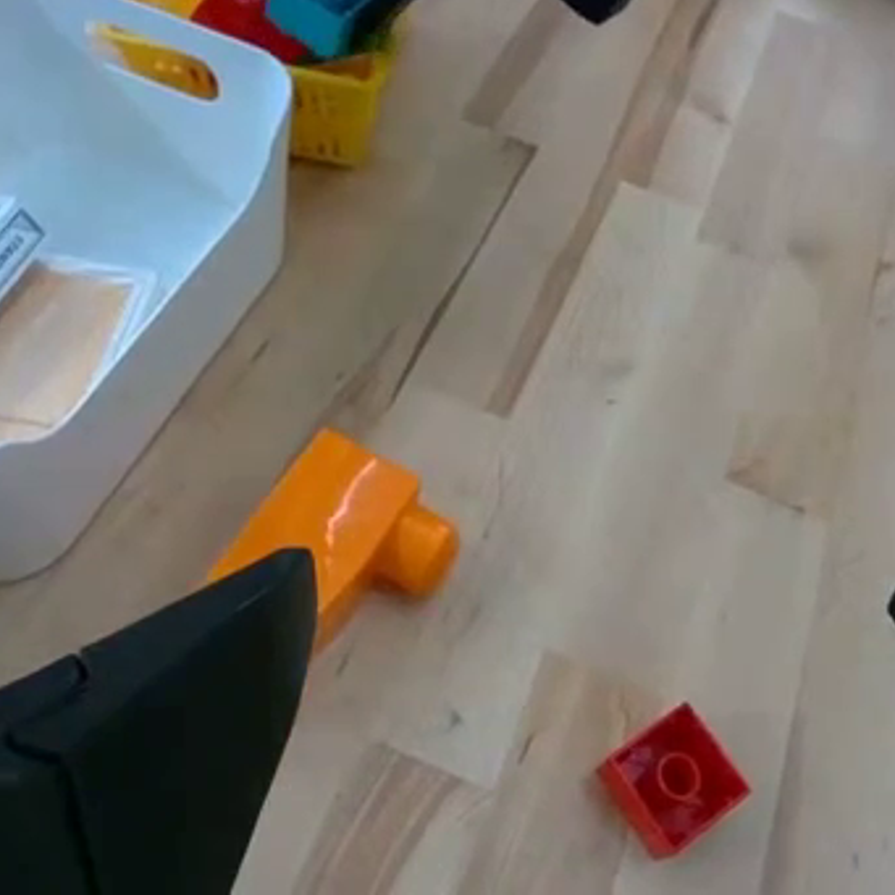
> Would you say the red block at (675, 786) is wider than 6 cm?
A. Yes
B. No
B. No
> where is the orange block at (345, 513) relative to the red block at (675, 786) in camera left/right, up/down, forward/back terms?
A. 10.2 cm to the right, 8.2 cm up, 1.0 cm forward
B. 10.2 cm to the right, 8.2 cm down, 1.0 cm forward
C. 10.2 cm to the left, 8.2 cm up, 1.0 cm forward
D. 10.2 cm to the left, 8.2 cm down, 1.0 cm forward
C. 10.2 cm to the left, 8.2 cm up, 1.0 cm forward
